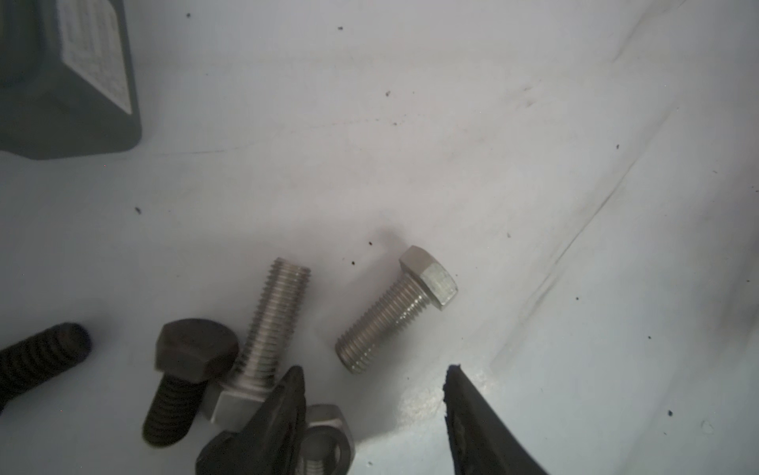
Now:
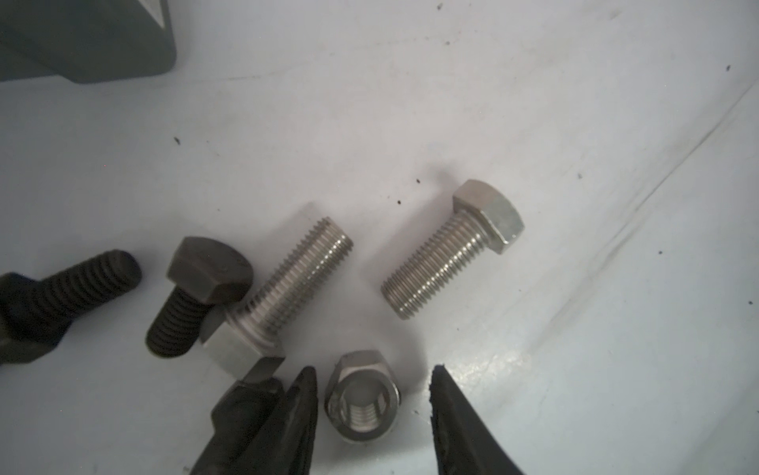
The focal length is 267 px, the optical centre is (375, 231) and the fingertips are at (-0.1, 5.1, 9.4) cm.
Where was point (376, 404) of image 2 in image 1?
[329, 458]
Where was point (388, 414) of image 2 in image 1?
[341, 471]
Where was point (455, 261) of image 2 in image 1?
[400, 321]
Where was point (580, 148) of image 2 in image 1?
[507, 212]
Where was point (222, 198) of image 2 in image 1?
[182, 264]
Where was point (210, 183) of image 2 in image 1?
[171, 250]
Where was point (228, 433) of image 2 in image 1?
out of view
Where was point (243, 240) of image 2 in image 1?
[203, 304]
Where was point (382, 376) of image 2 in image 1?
[337, 432]
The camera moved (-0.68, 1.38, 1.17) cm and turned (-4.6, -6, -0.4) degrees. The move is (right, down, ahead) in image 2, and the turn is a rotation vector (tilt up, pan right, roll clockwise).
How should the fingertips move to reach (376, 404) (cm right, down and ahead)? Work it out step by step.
Same point in image 1: (329, 458)
Lens distortion: small, but non-square pixels can throw off triangulation
Estimated depth: about 9.4 cm
Right of the camera: about 0.0 cm
Down from the camera: about 5.7 cm
Offset = (right, down, depth) - fingertips = (0.0, 5.7, 9.4) - (-0.1, 5.1, 9.4) = (0.1, 0.6, 0.0) cm
Between the fingers? yes
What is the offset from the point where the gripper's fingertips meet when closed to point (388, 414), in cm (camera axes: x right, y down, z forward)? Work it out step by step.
Same point in image 1: (341, 471)
Lens distortion: small
Without the rotation = (341, 471) rotated by (4.6, 6, 0.4) degrees = (369, 433)
Shift in x = 369 - 388 = -19 px
Pixels from centre = 369 - 375 = -6 px
Depth = (focal length * move right - pixels from centre * move ahead) / shift = (267 * (-0.68) - (-6) * 1.17) / (-19) = (-181.56 - (-7.02)) / (-19) = -174.54 / (-19) = 9.2 cm
Right of the camera: about 0.5 cm
Down from the camera: about 5.9 cm
Offset = (right, down, depth) - fingertips = (0.5, 5.9, 9.2) - (-0.1, 5.1, 9.4) = (0.6, 0.8, -0.2) cm
Between the fingers? yes
